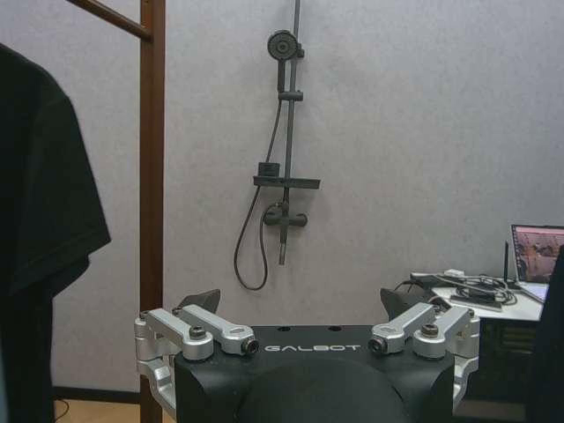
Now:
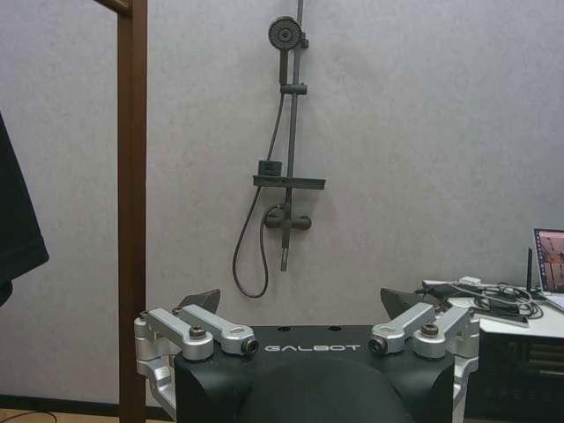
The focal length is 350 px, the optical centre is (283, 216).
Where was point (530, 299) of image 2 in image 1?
[506, 288]
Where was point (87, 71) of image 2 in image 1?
[97, 79]
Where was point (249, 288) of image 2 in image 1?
[250, 281]
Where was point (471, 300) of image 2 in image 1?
[454, 289]
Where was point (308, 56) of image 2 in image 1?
[304, 65]
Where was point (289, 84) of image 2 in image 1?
[286, 91]
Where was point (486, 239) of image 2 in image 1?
[469, 234]
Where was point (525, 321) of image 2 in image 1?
[499, 306]
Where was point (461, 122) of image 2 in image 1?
[445, 126]
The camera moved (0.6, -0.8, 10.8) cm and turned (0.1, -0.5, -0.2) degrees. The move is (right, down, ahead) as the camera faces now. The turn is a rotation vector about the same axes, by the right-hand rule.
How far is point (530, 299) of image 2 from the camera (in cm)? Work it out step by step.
Same point in image 1: (506, 288)
Lens distortion: small
Corrected for the turn = (506, 288) rotated by (-0.1, 0.5, 0.2) degrees = (510, 290)
Parallax in x = 510 - 530 = -20 px
Pixels from centre = 510 - 283 = 227 px
Depth = (focal length × move right - pixels from centre × move ahead) / parallax = (350 × 0.6 - 227 × 10.8) / (-20) = (210 - 2451.6) / (-20) = -2241.6 / (-20) = 112.1 cm
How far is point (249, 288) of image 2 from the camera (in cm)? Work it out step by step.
Same point in image 1: (250, 281)
Lens distortion: small
Corrected for the turn = (250, 281) rotated by (-0.1, 0.5, 0.2) degrees = (253, 281)
Parallax in y = 281 - 288 = -7 px, too small to triangulate
Estimated depth ≈ 151.0 cm
